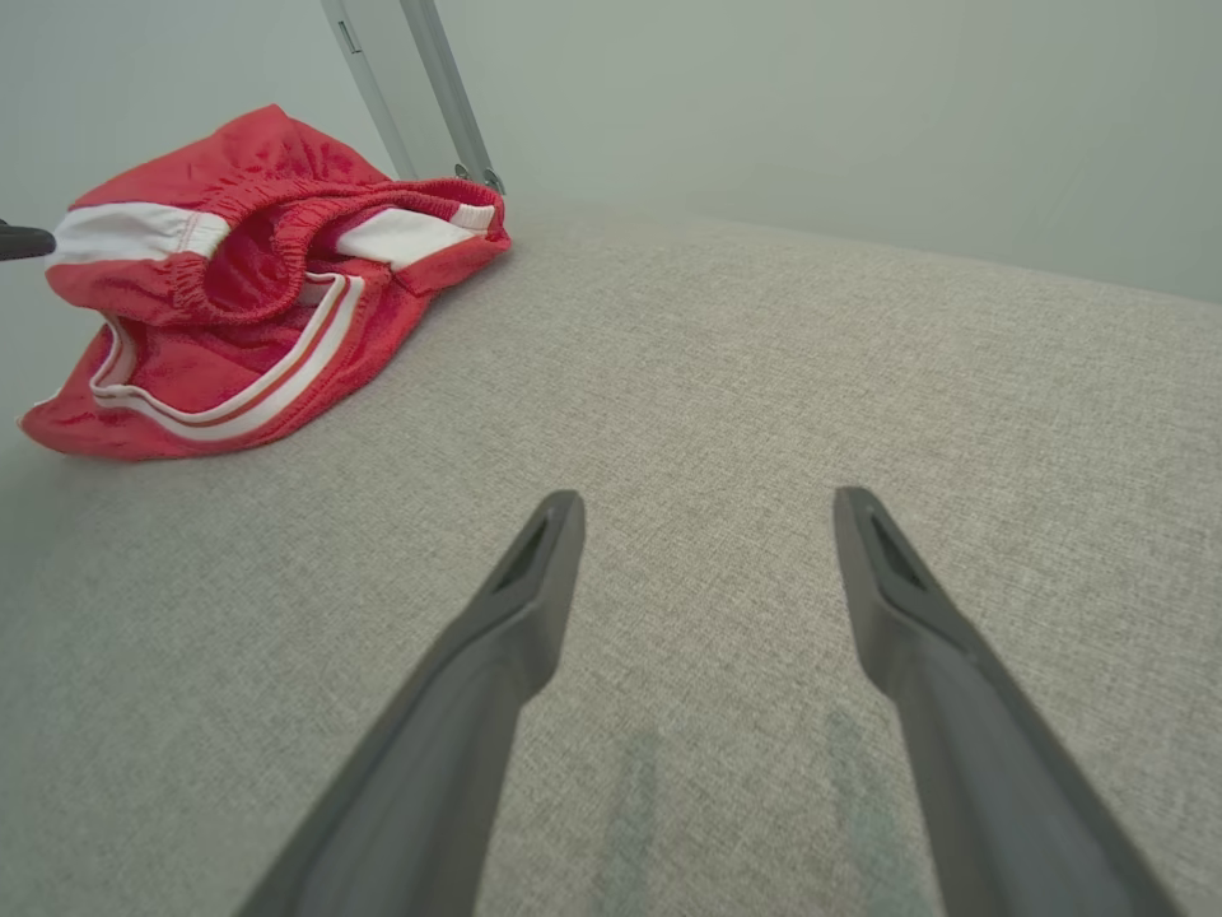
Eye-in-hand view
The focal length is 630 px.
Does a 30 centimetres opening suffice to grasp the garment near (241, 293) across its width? yes
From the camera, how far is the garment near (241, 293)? about 29.4 centimetres
